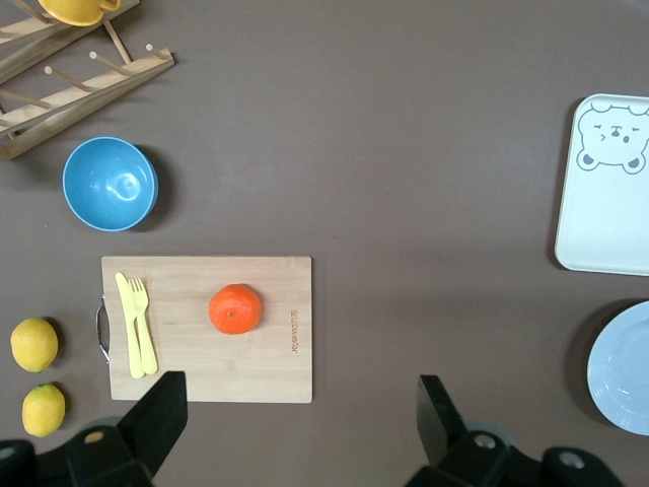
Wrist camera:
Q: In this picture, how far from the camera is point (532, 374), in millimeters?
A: approximately 640 millimeters
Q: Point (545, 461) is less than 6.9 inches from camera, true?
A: yes
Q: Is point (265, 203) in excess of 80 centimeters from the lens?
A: no
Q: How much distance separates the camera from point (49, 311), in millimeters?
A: approximately 640 millimeters
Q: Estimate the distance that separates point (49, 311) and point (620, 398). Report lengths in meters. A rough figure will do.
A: approximately 0.94 meters
